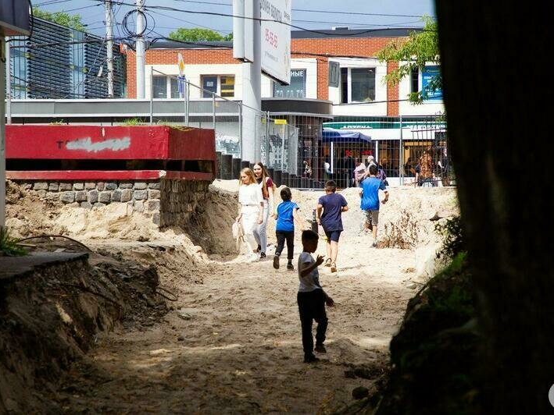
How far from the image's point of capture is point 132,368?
7958 millimetres

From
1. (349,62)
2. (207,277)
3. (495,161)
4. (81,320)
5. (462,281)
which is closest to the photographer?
(495,161)

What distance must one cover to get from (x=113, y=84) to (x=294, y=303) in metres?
37.5

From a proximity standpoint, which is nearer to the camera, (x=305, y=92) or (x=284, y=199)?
(x=284, y=199)

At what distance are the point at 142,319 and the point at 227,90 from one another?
40338 millimetres

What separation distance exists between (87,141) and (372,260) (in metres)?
5.75

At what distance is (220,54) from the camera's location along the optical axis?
49766 mm

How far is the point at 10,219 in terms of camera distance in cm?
1621

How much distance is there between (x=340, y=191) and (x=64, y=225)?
1406 centimetres

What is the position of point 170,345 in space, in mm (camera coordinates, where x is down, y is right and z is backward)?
(1353, -1042, -9174)

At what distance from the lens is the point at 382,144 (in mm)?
34678

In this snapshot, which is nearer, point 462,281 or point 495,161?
point 495,161

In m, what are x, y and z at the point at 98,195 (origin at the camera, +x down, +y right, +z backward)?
(-0.22, -3.32, -17.36)

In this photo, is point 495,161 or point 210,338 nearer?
point 495,161

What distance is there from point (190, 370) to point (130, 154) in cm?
991

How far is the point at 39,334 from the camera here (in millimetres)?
7373

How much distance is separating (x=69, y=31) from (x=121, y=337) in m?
36.0

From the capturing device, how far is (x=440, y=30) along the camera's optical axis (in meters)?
2.91

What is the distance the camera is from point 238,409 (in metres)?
6.70

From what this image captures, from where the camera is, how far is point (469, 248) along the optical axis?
3015 millimetres

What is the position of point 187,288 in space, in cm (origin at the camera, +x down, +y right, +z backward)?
(117, -130, -1352)

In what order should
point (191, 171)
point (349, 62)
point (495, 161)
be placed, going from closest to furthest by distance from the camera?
point (495, 161) → point (191, 171) → point (349, 62)

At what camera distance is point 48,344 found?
7463 mm
